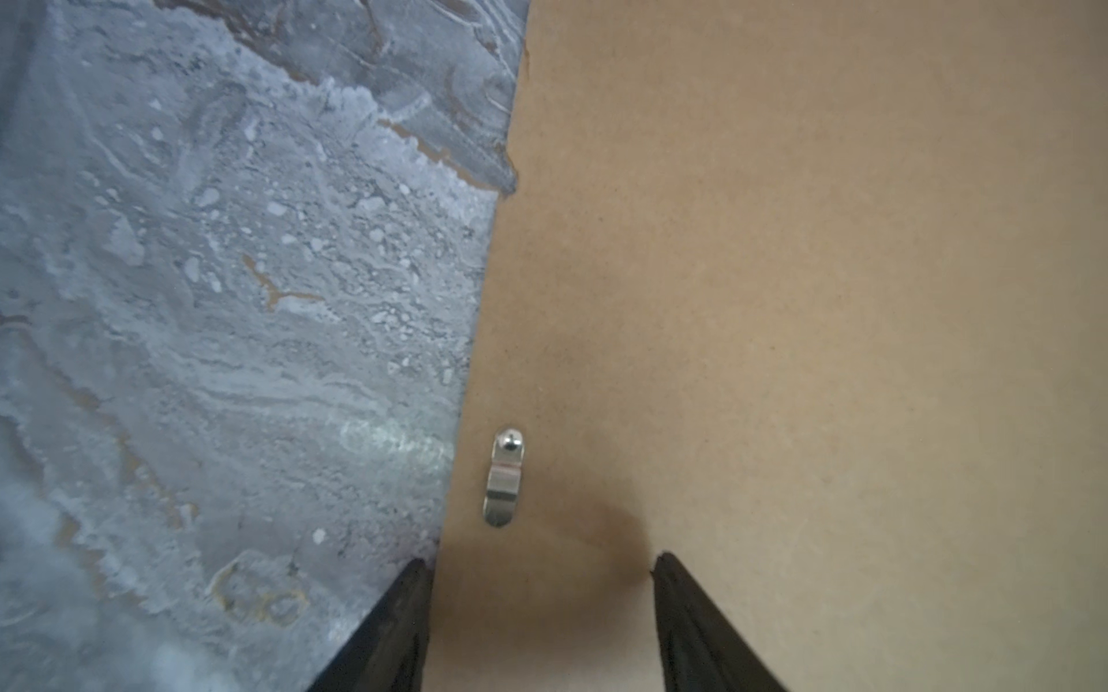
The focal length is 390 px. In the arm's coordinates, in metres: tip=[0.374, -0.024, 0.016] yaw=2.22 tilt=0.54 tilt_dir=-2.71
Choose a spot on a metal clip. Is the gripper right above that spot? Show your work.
Metal clip: at (505, 477)
Going straight down, the gripper lands at: (538, 570)
Error right in the picture ≈ -0.009 m
Error up in the picture ≈ 0.022 m
Picture right, in the arm's axes = (cos(yaw), sin(yaw)) = (cos(2.22), sin(2.22)) = (-0.605, 0.797)
Picture up, in the arm's axes = (-sin(yaw), cos(yaw)) = (-0.797, -0.605)
Move = error right · picture right + error up · picture up = -0.009 · (-0.605, 0.797) + 0.022 · (-0.797, -0.605) = (-0.012, -0.020) m
Target = tip + move = (0.374, -0.024) + (-0.012, -0.020) = (0.362, -0.044) m
Length of the move = √((-0.012)² + (-0.020)²) = 0.023 m
Lined up (within 0.02 m)? 0.023 ≥ 0.02, so no
